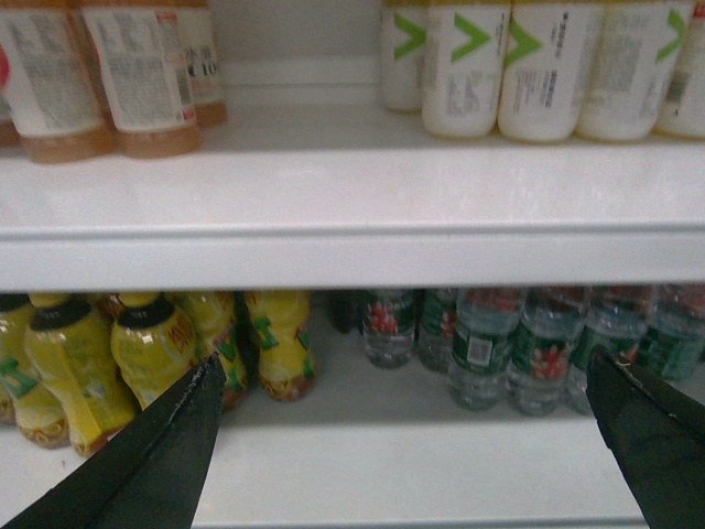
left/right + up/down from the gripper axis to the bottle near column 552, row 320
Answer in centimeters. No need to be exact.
right 18 centimeters, down 18 centimeters
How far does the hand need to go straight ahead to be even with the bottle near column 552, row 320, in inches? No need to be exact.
~11 inches
